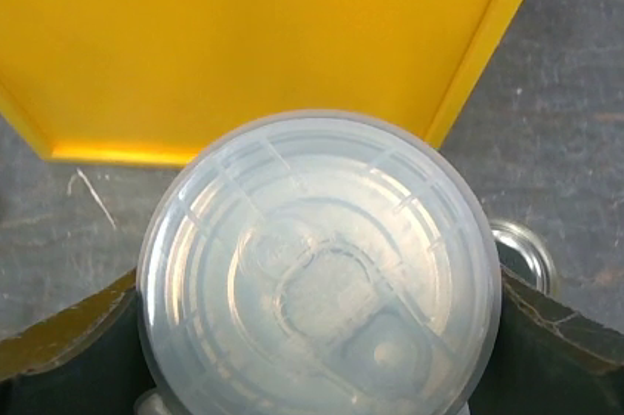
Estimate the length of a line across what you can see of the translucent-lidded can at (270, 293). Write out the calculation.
True size ~ 6.5 cm
Opposite edges: (142, 293), (499, 293)
Size in pixels = 499 - 142 = 357 px
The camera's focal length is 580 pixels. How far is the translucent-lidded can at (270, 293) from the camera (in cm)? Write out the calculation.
Depth = focal length * true size / size in pixels = 580 * 6.5 / 357 = 10.6 cm
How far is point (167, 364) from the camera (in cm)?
10.1
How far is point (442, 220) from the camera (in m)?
0.105
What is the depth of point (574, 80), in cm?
59.9
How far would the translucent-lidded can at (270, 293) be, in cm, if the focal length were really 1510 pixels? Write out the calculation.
Depth = focal length * true size / size in pixels = 1510 * 6.5 / 357 = 27.5 cm
